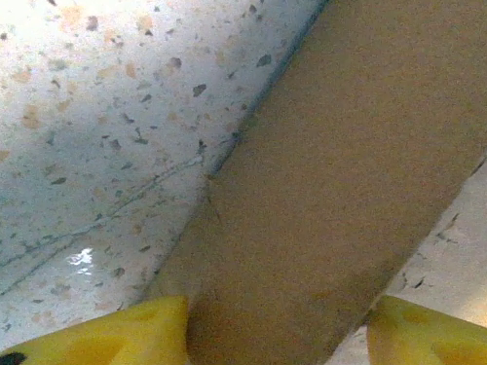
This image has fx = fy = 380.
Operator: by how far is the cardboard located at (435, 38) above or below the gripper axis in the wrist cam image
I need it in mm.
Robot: Shift 64mm up to line up.
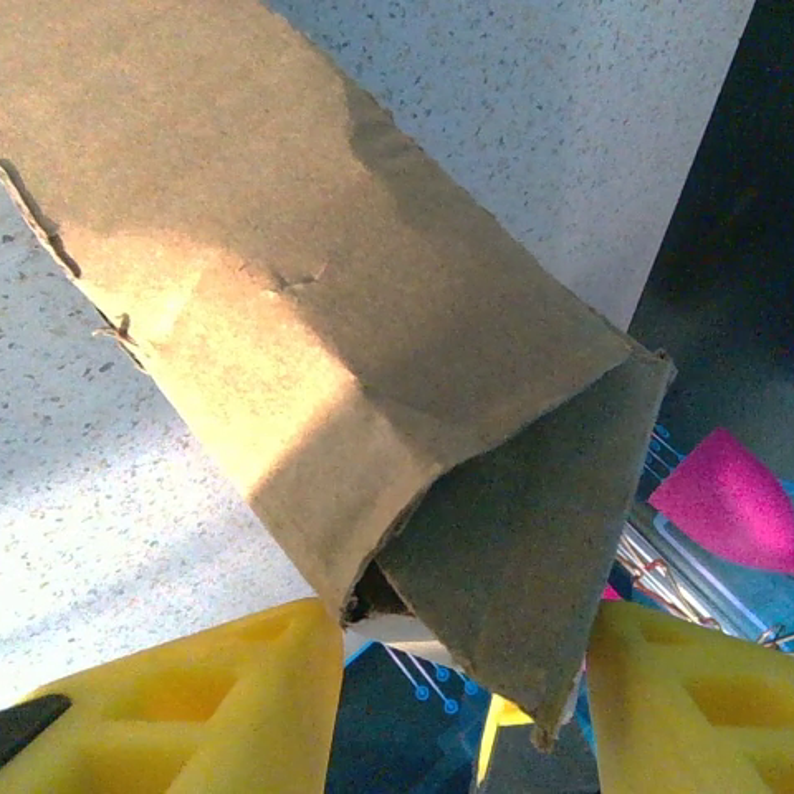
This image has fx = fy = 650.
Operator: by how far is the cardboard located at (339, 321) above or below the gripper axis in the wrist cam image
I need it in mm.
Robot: Shift 46mm up to line up.
